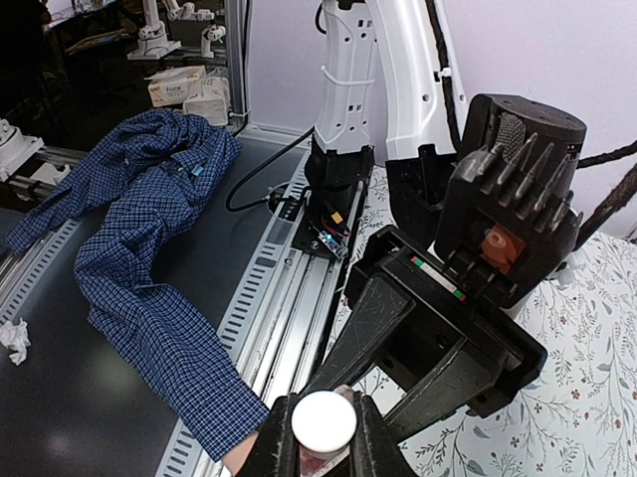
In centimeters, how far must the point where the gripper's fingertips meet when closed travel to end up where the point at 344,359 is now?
2.8

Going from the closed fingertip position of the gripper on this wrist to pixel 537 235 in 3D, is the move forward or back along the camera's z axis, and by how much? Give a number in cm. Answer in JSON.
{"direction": "back", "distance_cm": 2.8}

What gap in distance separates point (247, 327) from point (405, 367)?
0.295 m

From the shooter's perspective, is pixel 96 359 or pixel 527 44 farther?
pixel 527 44

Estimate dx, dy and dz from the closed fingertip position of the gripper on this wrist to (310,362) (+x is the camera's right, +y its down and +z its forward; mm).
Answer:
(-13, 100, 299)

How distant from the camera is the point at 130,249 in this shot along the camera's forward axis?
389 mm

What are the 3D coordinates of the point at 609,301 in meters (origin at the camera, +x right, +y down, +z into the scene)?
(0.546, 0.123, 0.469)

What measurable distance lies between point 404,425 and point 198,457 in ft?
1.020

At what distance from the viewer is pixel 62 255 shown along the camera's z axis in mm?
459

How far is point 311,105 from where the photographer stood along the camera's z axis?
66.0cm

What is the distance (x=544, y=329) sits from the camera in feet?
1.419

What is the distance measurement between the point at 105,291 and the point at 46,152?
0.532 meters

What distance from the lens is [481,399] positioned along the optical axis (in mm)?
139

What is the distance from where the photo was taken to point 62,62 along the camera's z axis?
2019 mm

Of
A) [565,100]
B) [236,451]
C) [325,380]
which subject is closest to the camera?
[325,380]

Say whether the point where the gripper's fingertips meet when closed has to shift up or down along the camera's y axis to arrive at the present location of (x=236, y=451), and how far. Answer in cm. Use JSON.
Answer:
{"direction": "down", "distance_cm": 16.0}

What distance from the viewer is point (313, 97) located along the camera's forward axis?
25.44 inches

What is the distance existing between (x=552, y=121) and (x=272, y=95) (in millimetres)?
619

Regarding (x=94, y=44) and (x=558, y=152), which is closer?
(x=558, y=152)

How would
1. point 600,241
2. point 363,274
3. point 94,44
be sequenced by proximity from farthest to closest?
point 94,44 → point 600,241 → point 363,274

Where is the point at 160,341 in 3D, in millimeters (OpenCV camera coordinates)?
(-174, 115, 332)

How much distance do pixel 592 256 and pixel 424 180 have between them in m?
0.582

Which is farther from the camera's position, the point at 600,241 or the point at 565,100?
the point at 600,241

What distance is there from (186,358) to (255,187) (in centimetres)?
33.8

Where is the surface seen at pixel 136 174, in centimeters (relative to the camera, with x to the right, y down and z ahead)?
(-33.4, -11.4, 55.3)

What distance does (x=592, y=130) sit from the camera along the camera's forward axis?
510 mm

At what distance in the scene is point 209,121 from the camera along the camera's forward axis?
2.275 ft
